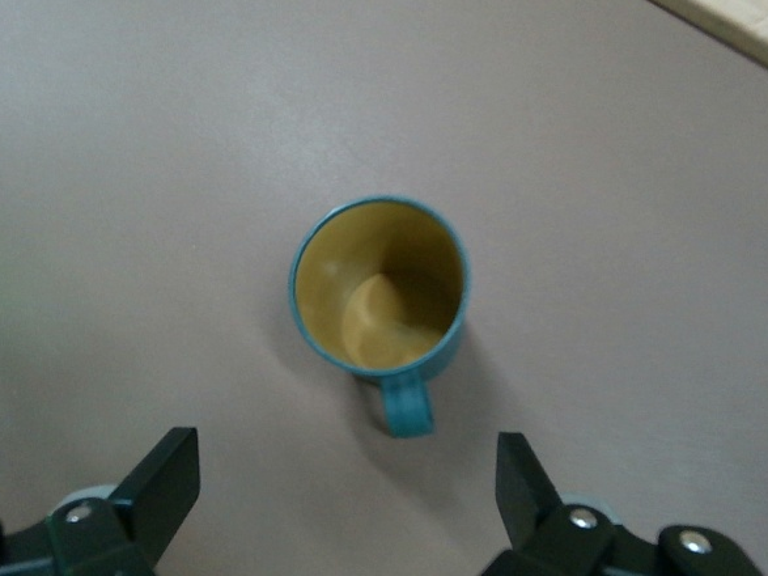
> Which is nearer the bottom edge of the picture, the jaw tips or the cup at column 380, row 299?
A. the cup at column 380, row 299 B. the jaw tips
B. the jaw tips
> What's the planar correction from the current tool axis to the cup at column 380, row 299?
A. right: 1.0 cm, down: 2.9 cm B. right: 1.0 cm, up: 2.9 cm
B. right: 1.0 cm, up: 2.9 cm
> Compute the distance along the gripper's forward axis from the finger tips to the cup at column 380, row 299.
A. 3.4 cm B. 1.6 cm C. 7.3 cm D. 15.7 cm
D. 15.7 cm
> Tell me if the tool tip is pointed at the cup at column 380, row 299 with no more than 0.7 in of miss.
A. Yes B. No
B. No
